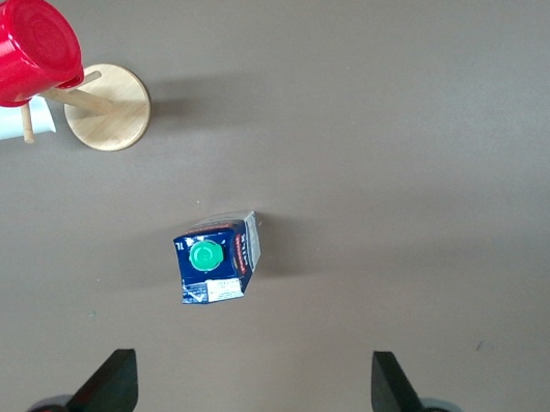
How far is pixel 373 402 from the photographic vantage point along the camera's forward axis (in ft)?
0.471

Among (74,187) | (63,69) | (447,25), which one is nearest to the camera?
(63,69)

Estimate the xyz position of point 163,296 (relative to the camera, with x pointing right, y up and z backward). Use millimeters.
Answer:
(-179, -145, -640)

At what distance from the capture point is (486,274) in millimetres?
622

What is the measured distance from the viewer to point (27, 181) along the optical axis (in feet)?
2.053

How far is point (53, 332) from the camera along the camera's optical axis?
2.138ft

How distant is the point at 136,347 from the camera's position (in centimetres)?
65.1

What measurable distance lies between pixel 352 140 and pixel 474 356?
0.403 metres

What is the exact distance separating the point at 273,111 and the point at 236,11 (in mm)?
151

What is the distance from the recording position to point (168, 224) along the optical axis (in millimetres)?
628

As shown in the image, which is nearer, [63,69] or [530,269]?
[63,69]

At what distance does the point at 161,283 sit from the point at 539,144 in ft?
2.029

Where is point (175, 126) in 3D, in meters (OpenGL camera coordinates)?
(-0.149, 0.120, -0.612)

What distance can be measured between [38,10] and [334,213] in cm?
43.8

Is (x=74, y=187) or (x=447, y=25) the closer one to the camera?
(x=447, y=25)

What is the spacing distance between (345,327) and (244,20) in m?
0.492

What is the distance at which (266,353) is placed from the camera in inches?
25.44

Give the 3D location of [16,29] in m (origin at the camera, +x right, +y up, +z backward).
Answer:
(-0.189, 0.129, -0.299)

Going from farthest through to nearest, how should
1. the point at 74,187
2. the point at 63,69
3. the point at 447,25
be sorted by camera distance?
the point at 74,187
the point at 447,25
the point at 63,69

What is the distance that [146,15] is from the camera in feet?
1.954

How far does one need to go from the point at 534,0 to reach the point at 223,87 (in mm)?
463

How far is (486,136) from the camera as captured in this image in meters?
0.600

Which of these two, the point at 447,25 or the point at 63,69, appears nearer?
the point at 63,69
